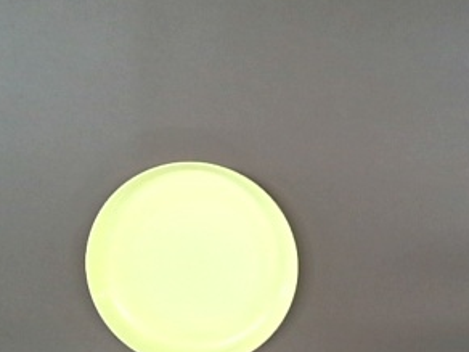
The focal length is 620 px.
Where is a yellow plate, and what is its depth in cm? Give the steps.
Location: (191, 248)
Edge pixels: (85, 265), (297, 265)
Apparent size = 297 - 85 = 212 px
Real size ~ 18.7 cm
Distance = focal length * real size / apparent size = 620 * 18.7 / 212 = 54.7 cm
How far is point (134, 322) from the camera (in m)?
0.566
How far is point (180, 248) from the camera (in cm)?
55.4
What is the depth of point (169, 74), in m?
0.528
